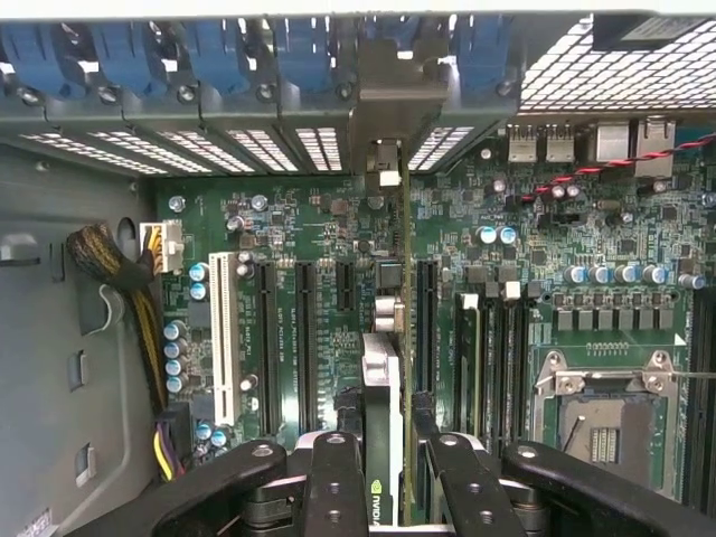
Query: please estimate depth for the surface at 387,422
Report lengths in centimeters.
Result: approximately 13.5 centimeters
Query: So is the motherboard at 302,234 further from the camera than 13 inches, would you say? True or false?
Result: false
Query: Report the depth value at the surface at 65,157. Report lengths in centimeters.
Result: approximately 14.9 centimeters
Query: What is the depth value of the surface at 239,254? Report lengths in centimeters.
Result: approximately 21.6 centimeters
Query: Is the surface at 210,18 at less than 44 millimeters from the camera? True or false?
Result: false
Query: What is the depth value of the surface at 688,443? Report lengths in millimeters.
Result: approximately 233 millimeters
